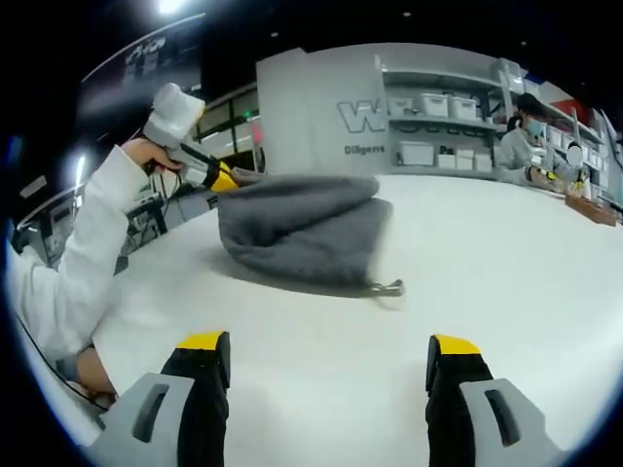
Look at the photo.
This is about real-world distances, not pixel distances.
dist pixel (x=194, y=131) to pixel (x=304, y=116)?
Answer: About 2.92 m
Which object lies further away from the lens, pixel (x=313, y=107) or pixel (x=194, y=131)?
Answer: Pixel (x=194, y=131)
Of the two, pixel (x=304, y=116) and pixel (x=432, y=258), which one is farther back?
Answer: Pixel (x=304, y=116)
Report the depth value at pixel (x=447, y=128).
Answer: About 2.03 m
